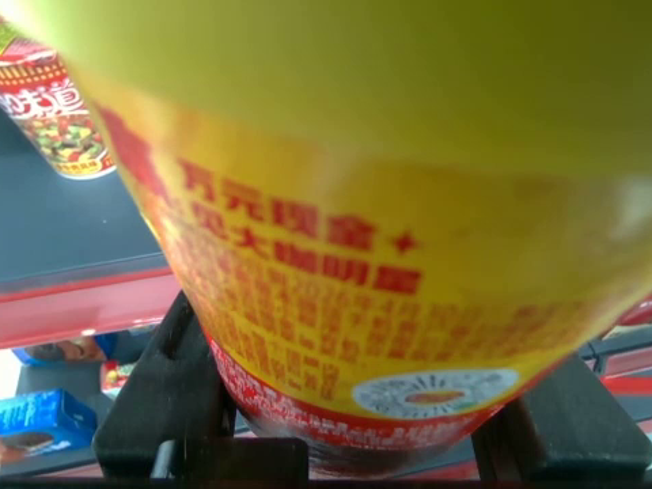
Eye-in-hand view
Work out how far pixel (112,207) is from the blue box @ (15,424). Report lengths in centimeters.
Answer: ~38.5 centimeters
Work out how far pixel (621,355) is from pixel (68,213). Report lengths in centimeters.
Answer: ~76.8 centimeters
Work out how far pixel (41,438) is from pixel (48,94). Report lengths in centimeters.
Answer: ~47.3 centimeters
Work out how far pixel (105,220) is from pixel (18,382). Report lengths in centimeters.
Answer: ~45.9 centimeters
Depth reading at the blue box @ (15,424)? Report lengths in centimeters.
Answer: ~51.3 centimeters
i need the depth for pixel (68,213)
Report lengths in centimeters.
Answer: ~30.9 centimeters
